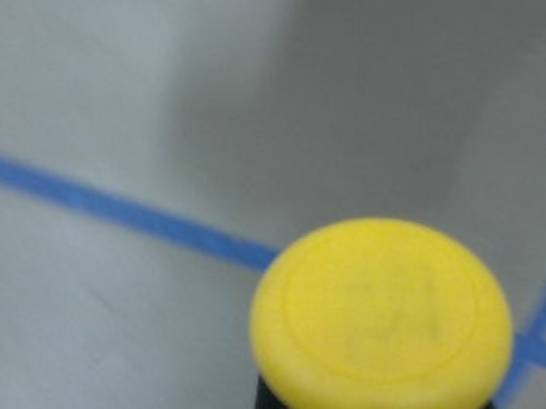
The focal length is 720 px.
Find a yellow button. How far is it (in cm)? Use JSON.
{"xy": [382, 322], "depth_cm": 11.4}
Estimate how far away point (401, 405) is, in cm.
10.7
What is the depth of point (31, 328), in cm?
24.9
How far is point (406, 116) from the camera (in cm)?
23.8
